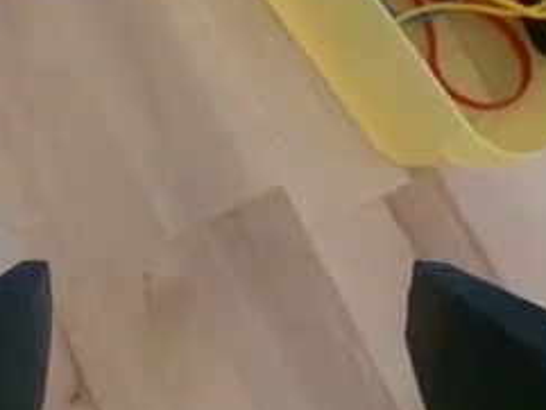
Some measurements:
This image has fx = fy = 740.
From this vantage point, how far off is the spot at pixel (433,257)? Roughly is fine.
27 cm from the camera.
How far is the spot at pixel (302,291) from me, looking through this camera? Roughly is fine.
It's roughly 25 cm from the lens.
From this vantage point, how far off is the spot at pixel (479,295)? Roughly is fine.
It's 10 cm away.
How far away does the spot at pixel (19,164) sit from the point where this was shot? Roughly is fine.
23 cm or so.
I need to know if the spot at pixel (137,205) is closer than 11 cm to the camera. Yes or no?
no
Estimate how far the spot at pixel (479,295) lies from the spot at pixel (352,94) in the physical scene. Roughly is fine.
About 16 cm.
